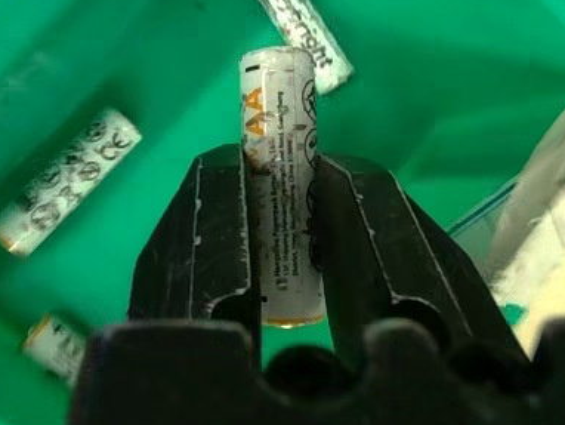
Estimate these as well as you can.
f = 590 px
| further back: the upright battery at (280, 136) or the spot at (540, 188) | the spot at (540, 188) |
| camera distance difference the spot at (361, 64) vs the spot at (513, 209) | 63 mm |
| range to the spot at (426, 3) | 151 mm |
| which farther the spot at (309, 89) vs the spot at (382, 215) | the spot at (309, 89) |
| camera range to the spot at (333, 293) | 90 mm |
